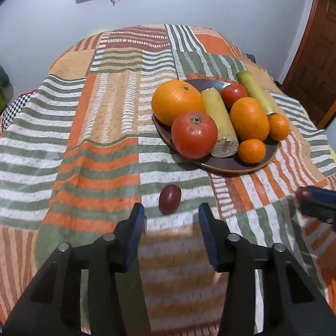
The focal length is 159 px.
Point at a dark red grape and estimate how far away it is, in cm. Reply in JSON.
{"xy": [170, 198], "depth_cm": 13.8}
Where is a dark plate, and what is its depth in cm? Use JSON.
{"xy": [226, 168], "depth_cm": 17.4}
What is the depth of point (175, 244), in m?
0.13
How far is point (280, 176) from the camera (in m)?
0.17
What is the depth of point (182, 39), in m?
0.38
